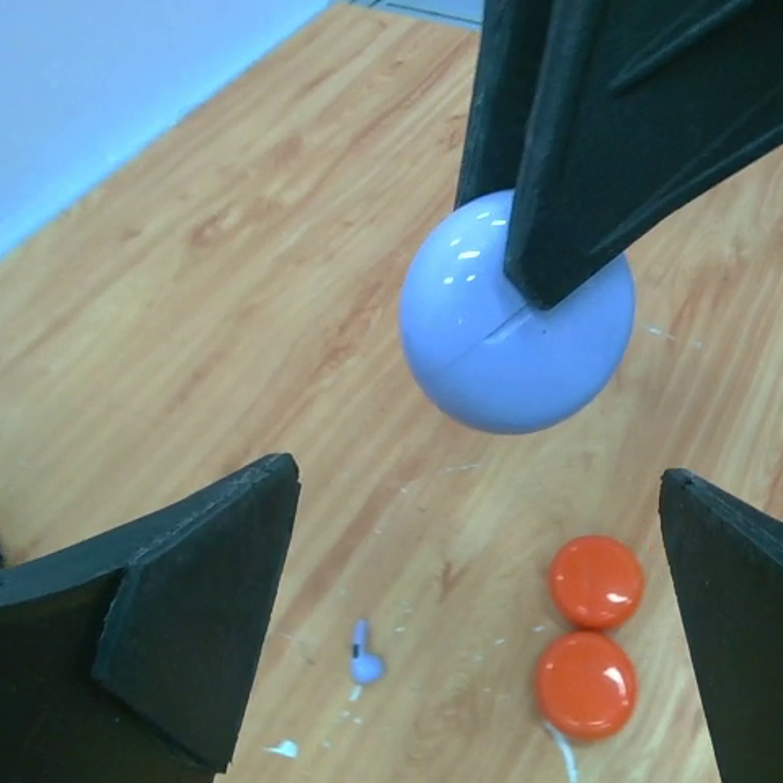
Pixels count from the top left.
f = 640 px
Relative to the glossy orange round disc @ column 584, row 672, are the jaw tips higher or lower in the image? Higher
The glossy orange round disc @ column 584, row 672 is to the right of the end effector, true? Yes
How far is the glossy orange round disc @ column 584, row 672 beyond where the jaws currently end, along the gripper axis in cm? 1.3cm
